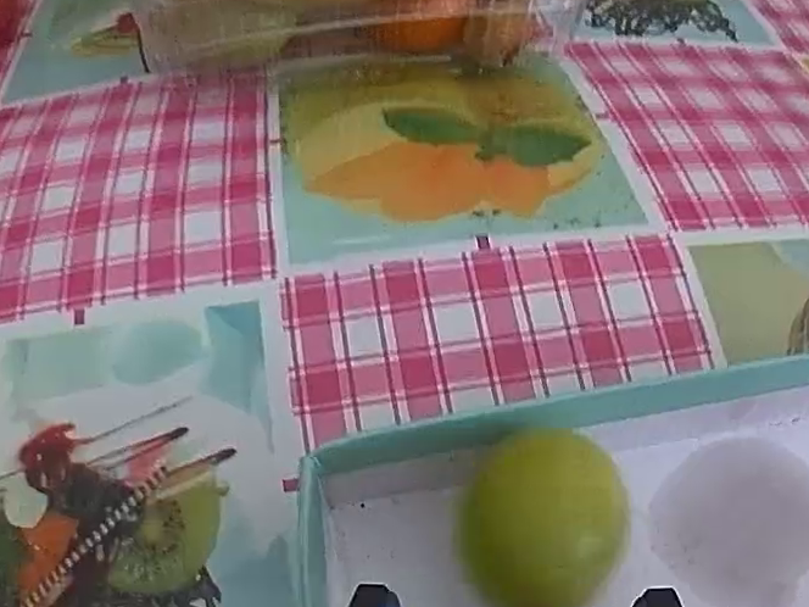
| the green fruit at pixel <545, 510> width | 3cm |
